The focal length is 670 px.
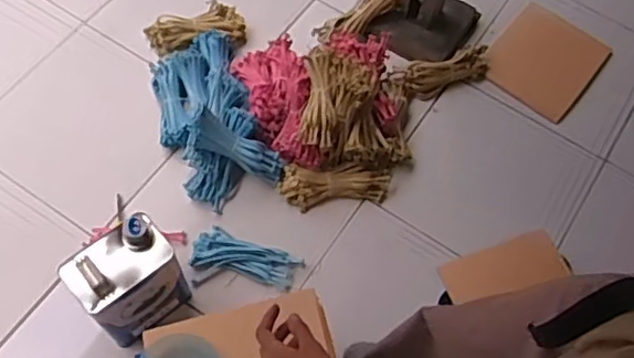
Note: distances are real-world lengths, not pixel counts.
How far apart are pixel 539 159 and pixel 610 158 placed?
0.501 ft

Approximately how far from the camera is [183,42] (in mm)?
1470

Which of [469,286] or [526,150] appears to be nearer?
[469,286]

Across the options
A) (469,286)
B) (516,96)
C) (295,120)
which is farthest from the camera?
(516,96)

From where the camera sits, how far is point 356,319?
4.116 ft

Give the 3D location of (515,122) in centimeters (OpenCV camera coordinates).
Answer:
(43.4, -12.5, 144.9)

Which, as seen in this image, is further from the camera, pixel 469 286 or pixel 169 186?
pixel 169 186

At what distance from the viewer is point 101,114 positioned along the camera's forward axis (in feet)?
4.71

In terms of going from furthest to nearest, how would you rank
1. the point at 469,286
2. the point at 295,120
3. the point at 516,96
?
the point at 516,96 → the point at 295,120 → the point at 469,286

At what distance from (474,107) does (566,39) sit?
306mm

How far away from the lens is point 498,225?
4.442 feet

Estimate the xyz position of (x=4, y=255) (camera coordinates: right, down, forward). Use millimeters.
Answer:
(-601, 148, 1294)

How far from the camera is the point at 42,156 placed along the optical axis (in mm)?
1384

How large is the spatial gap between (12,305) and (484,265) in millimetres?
875

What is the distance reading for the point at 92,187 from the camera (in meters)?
1.36

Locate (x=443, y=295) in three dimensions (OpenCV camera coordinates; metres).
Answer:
(0.228, 0.210, 1.193)

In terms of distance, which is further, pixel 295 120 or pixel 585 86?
pixel 585 86

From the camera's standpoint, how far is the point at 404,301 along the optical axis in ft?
4.20

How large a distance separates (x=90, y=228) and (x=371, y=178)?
56.7 centimetres

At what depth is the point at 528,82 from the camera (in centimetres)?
148.5

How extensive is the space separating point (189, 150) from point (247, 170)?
120 mm

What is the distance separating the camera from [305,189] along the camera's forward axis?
1.32 m

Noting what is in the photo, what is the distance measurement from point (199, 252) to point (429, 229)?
0.46m
